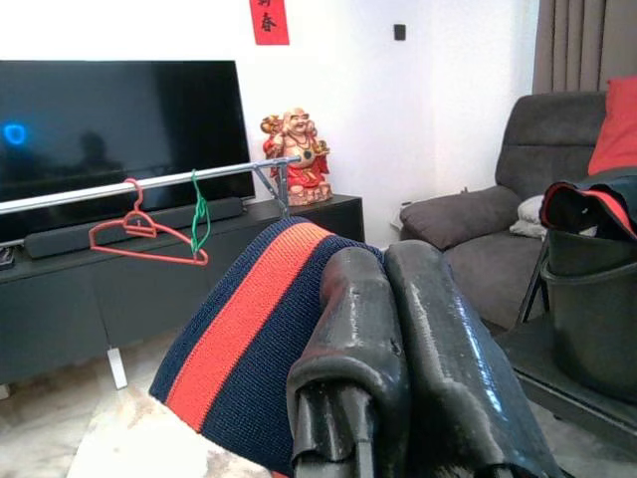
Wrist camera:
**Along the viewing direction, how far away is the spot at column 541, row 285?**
37.4 inches

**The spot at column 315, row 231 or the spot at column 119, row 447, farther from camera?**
The spot at column 119, row 447

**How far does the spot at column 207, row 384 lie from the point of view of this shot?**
3.9 inches

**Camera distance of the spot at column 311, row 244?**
4.2 inches

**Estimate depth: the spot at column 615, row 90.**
46.5 inches

